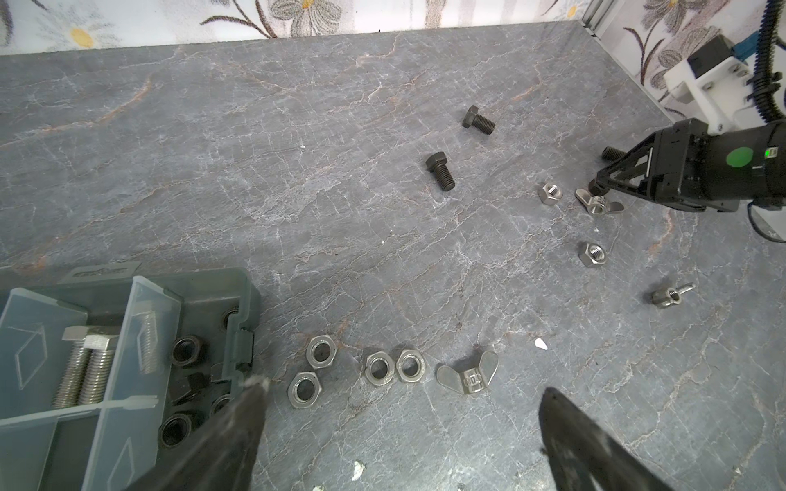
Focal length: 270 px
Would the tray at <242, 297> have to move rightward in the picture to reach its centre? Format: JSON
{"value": "yes"}

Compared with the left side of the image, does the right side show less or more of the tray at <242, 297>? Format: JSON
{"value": "less"}

